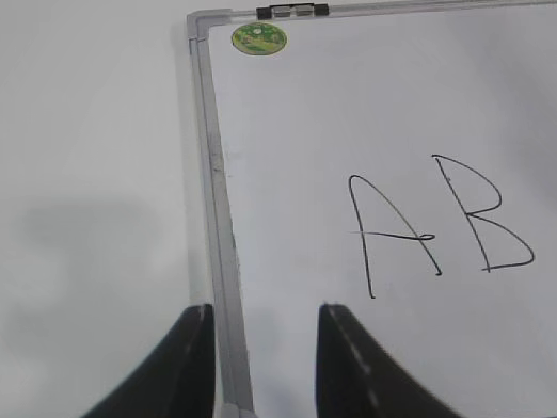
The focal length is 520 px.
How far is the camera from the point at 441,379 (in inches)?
12.57

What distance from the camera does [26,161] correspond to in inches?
15.88

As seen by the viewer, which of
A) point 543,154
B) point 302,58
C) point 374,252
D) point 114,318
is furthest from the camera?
point 302,58

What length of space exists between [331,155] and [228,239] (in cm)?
11.5

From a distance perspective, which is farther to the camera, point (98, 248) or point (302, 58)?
point (302, 58)

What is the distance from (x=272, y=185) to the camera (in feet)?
1.32

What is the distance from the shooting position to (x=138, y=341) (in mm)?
323

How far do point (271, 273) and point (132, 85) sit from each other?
0.738ft

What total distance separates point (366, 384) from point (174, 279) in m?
0.28

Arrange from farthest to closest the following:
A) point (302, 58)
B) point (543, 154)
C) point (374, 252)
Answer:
point (302, 58), point (543, 154), point (374, 252)

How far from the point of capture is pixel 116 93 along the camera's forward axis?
45.5 centimetres

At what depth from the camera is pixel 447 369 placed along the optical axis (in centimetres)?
32.3

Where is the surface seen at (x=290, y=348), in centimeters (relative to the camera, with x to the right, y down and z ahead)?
(0.7, 8.6, 32.5)

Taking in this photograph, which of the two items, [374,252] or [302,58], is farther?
[302,58]

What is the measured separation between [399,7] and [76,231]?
39.7 cm

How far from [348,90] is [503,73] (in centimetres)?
14.8

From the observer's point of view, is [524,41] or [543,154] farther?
[524,41]

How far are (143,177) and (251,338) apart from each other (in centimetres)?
15.5

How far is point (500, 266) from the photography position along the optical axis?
1.214ft

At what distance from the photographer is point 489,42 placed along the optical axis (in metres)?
0.53

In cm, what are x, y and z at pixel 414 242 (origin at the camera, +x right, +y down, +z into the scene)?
(9.6, 2.4, 37.8)

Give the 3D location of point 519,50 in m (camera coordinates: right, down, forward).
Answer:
(0.231, -0.153, 0.519)

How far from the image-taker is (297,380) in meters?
0.31
